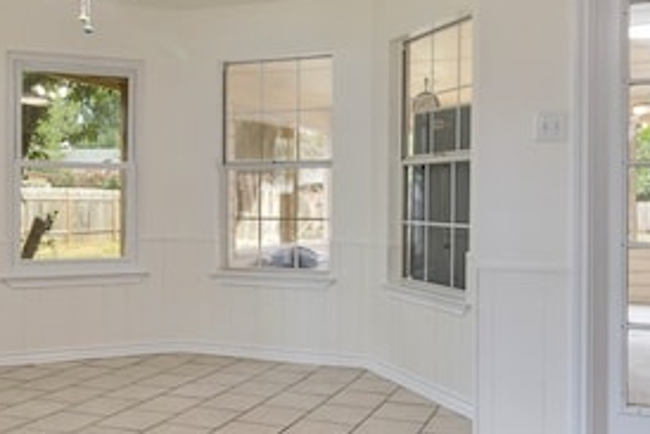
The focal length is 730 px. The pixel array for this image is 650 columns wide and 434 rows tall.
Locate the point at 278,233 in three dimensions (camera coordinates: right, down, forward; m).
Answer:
(-0.33, 0.12, 5.30)

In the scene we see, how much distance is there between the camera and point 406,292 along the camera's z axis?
4477mm

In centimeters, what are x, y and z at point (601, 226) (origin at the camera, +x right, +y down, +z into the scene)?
(115, 4, 305)

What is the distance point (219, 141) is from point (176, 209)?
0.60 metres

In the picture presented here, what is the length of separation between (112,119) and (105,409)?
228 cm

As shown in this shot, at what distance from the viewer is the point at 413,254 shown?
4627mm

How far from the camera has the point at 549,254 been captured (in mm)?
3074

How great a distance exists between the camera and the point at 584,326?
119 inches

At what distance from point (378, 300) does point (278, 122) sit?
4.84ft

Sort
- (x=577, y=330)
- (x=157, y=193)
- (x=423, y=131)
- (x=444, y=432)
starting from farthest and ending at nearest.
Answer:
(x=157, y=193), (x=423, y=131), (x=444, y=432), (x=577, y=330)

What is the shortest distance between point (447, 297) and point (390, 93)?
141 centimetres

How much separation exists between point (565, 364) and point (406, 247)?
70.0 inches

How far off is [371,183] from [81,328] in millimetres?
2301

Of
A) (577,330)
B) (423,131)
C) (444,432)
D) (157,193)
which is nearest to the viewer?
(577,330)

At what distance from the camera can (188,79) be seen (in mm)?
5424

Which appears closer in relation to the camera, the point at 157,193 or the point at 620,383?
the point at 620,383

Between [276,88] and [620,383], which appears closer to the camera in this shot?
[620,383]

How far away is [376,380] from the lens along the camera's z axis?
4.63 m

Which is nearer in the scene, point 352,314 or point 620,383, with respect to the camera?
point 620,383

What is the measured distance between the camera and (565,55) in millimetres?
3035

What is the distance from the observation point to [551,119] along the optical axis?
10.0 ft

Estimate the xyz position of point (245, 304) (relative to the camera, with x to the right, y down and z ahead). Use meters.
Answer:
(-0.57, 0.64, 5.32)

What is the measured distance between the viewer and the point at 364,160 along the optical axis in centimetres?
490
